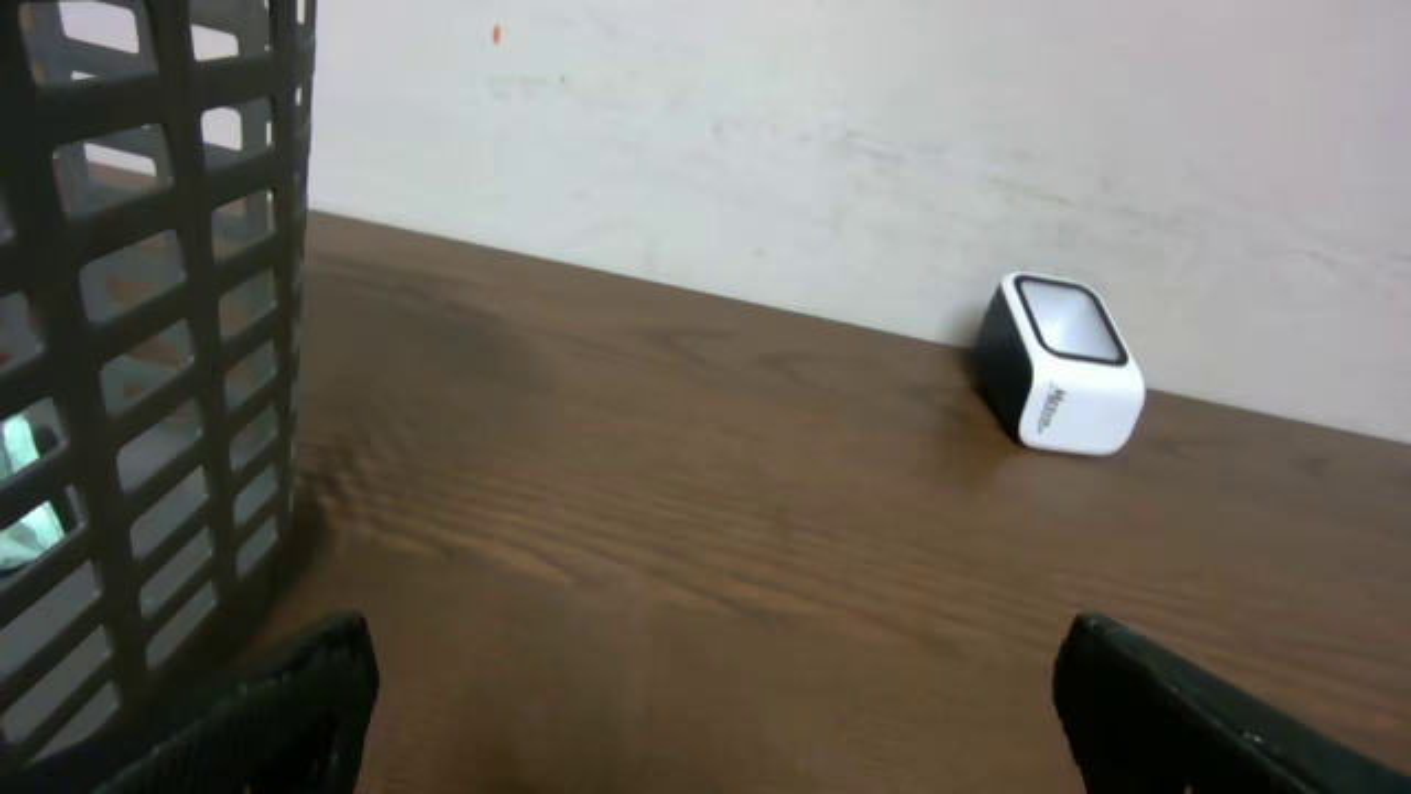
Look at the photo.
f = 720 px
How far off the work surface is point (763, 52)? It's 7.4 inches up.
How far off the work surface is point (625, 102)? It's 5.2 inches up.
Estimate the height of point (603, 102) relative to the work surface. It's 5.1 inches up.
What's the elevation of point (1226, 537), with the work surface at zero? It's 0.0 inches up.
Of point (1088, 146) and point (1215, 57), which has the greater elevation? Point (1215, 57) is higher.
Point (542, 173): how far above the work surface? Its height is 2.5 inches.
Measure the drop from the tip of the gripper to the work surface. The tips are 6.6 inches up.
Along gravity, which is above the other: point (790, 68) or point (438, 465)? Point (790, 68) is higher.
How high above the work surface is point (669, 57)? It's 6.7 inches up.
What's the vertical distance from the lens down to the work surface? It's 9.6 inches up.
